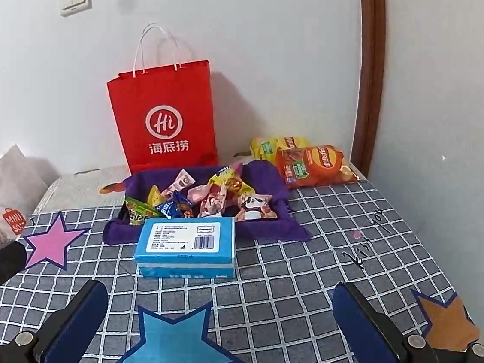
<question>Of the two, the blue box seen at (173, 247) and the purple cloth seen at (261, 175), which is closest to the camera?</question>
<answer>the blue box</answer>
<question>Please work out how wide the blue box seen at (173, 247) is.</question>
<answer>0.097 m</answer>
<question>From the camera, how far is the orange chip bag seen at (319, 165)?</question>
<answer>0.584 m</answer>
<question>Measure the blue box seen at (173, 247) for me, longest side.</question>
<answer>0.154 m</answer>
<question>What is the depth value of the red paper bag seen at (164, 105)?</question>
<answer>0.541 m</answer>
